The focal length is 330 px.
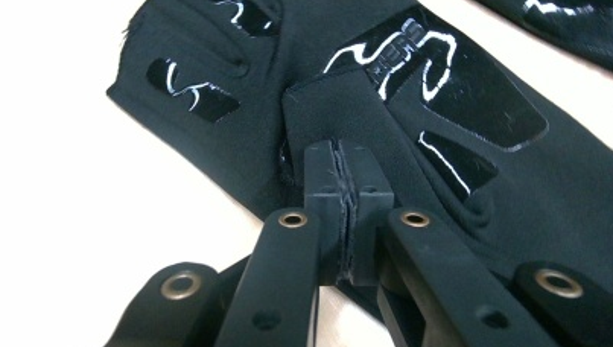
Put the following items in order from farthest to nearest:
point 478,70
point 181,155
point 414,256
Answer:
point 478,70 → point 181,155 → point 414,256

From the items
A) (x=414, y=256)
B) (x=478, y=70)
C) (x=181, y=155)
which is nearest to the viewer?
(x=414, y=256)

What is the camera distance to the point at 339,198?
0.267ft

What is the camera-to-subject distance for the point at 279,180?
116 millimetres

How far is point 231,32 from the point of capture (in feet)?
0.435

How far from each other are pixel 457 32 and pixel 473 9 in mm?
22

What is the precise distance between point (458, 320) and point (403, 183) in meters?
0.075

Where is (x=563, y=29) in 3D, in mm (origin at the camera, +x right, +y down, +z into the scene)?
(114, -64, 144)

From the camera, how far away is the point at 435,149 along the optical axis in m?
0.125

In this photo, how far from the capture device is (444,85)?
13.1cm

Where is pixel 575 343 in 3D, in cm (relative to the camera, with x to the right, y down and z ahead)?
(4.0, 2.5, 4.7)

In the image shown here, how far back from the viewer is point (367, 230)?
83 mm

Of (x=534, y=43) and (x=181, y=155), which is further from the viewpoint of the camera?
(x=534, y=43)

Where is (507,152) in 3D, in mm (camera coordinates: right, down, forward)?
(77, -8, 125)

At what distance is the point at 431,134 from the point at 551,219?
0.053 m

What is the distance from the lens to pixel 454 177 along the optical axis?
4.81 inches

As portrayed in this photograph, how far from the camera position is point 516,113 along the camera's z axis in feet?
0.425

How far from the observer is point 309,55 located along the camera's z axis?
0.133 m

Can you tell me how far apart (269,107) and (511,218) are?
0.321 feet

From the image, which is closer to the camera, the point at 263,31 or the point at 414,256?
the point at 414,256

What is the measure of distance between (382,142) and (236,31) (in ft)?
0.240

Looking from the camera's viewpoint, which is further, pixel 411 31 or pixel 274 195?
pixel 411 31

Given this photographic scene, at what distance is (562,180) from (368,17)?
99mm
